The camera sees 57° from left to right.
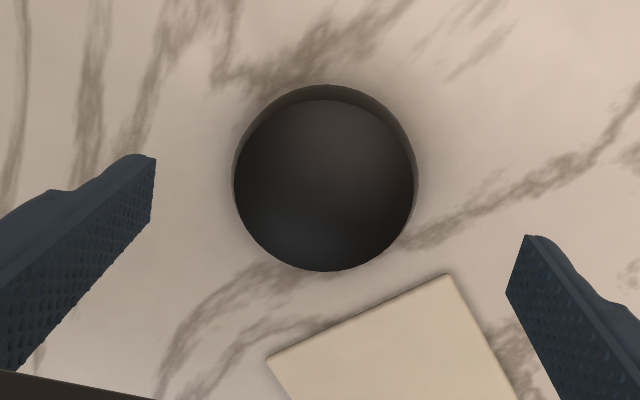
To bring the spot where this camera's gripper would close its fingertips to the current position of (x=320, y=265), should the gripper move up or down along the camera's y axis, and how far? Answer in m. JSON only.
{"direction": "down", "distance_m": 0.021}

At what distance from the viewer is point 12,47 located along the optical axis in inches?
10.85

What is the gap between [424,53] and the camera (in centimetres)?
26.6

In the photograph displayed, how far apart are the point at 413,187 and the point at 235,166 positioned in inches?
3.11

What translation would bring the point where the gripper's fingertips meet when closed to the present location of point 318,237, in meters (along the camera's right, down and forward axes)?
(-0.006, 0.007, 0.053)

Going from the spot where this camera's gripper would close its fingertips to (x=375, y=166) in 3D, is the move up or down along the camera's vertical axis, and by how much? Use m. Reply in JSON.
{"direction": "up", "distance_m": 0.024}

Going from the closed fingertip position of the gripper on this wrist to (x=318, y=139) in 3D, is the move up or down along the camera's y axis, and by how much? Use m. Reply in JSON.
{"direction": "up", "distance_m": 0.035}

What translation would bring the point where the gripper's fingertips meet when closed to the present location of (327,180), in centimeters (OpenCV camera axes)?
(-0.2, -1.8, 4.4)

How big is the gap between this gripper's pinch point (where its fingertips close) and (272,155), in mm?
58

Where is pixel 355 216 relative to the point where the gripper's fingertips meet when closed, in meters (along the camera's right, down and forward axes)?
(0.010, -0.002, 0.049)

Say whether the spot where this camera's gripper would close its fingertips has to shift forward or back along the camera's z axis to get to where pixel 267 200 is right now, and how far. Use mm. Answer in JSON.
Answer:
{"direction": "forward", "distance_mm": 49}

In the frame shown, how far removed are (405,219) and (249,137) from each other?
0.078 meters

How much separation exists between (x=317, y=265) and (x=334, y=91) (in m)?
0.079

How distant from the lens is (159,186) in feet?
0.964

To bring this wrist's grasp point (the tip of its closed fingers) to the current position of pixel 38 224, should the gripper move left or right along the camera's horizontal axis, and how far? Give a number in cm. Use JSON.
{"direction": "left", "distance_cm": 7.1}

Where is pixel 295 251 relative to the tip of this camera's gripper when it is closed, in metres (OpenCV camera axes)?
(-0.016, 0.014, 0.060)

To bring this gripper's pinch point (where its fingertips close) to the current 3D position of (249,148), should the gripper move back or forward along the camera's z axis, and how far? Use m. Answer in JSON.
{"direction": "forward", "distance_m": 0.049}

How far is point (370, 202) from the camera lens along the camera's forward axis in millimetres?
255

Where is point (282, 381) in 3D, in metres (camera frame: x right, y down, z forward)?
(-0.020, 0.098, 0.321)

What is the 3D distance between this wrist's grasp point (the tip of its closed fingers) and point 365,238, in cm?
5.7
